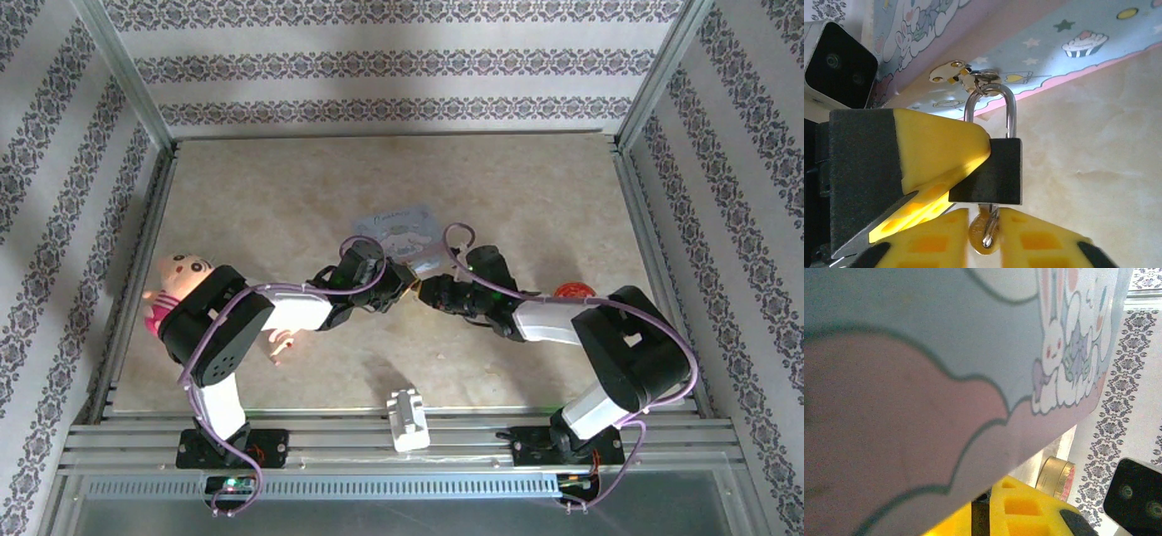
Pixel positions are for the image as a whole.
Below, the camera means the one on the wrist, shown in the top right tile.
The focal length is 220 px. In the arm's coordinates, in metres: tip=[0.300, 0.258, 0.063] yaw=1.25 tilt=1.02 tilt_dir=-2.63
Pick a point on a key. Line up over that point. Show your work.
Key: pixel (984, 237)
Spot straight below the gripper: (984, 219)
Offset right in the picture ≈ 0.001 m
Offset up in the picture ≈ -0.007 m
Picture right, in the arm's axes = (cos(yaw), sin(yaw)) = (cos(1.25), sin(1.25)) = (0.315, 0.949)
Picture up, in the arm's axes = (-sin(yaw), cos(yaw)) = (-0.949, 0.315)
Move = offset right × picture right + offset up × picture up = 0.001 × (0.315, 0.949) + (-0.007) × (-0.949, 0.315) = (0.007, -0.001) m
Goal = tip + move = (0.300, 0.258) + (0.007, -0.001) = (0.307, 0.257) m
Length of the move = √(0.007² + (-0.001)²) = 0.007 m
Lined up to begin with (within 0.02 m)? 0.007 < 0.02, so yes
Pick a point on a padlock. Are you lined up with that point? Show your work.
Padlock: pixel (997, 170)
Spot straight below the gripper: (984, 219)
Offset right in the picture ≈ 0.008 m
Offset up in the picture ≈ 0.021 m
Picture right, in the arm's axes = (cos(yaw), sin(yaw)) = (cos(1.25), sin(1.25)) = (0.315, 0.949)
Picture up, in the arm's axes = (-sin(yaw), cos(yaw)) = (-0.949, 0.315)
Move = offset right × picture right + offset up × picture up = 0.008 × (0.315, 0.949) + 0.021 × (-0.949, 0.315) = (-0.017, 0.014) m
Goal = tip + move = (0.300, 0.258) + (-0.017, 0.014) = (0.283, 0.272) m
Length of the move = √((-0.017)² + 0.014²) = 0.022 m
Lined up (within 0.02 m)? 0.022 ≥ 0.02, so no
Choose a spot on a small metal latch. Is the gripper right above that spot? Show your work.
Small metal latch: pixel (982, 78)
Spot straight below the gripper: (984, 219)
Offset right in the picture ≈ -0.006 m
Offset up in the picture ≈ 0.066 m
Picture right, in the arm's axes = (cos(yaw), sin(yaw)) = (cos(1.25), sin(1.25)) = (0.315, 0.949)
Picture up, in the arm's axes = (-sin(yaw), cos(yaw)) = (-0.949, 0.315)
Move = offset right × picture right + offset up × picture up = -0.006 × (0.315, 0.949) + 0.066 × (-0.949, 0.315) = (-0.065, 0.015) m
Goal = tip + move = (0.300, 0.258) + (-0.065, 0.015) = (0.235, 0.273) m
Length of the move = √((-0.065)² + 0.015²) = 0.067 m
Lined up (within 0.02 m)? 0.067 ≥ 0.02, so no
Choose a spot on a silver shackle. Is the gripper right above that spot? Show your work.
Silver shackle: pixel (1010, 111)
Spot straight below the gripper: (984, 219)
Offset right in the picture ≈ 0.005 m
Offset up in the picture ≈ 0.048 m
Picture right, in the arm's axes = (cos(yaw), sin(yaw)) = (cos(1.25), sin(1.25)) = (0.315, 0.949)
Picture up, in the arm's axes = (-sin(yaw), cos(yaw)) = (-0.949, 0.315)
Move = offset right × picture right + offset up × picture up = 0.005 × (0.315, 0.949) + 0.048 × (-0.949, 0.315) = (-0.044, 0.020) m
Goal = tip + move = (0.300, 0.258) + (-0.044, 0.020) = (0.256, 0.278) m
Length of the move = √((-0.044)² + 0.020²) = 0.048 m
Lined up (within 0.02 m)? 0.048 ≥ 0.02, so no
